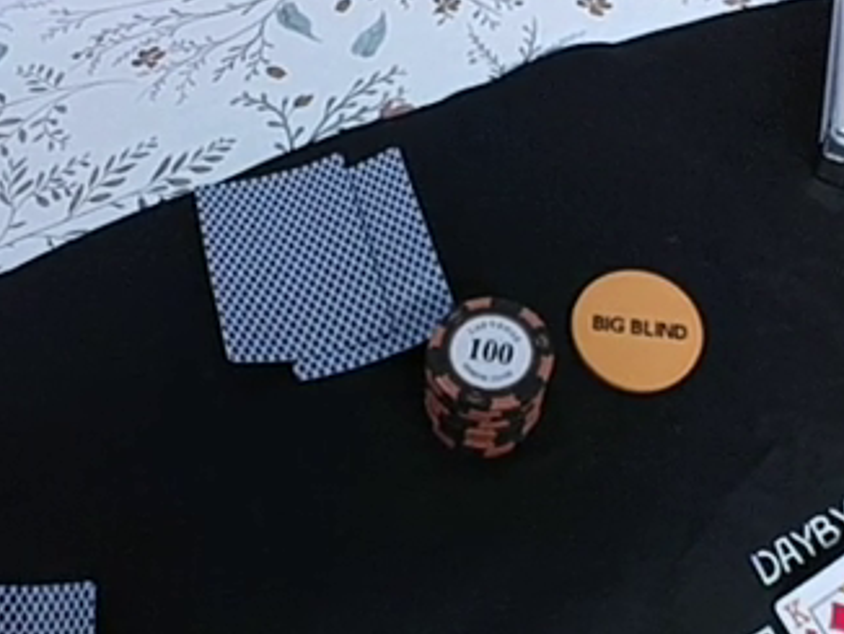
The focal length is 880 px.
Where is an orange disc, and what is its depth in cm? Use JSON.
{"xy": [635, 327], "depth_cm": 31.5}
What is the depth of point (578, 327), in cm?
31.4
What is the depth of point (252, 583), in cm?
27.5
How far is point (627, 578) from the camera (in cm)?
27.9
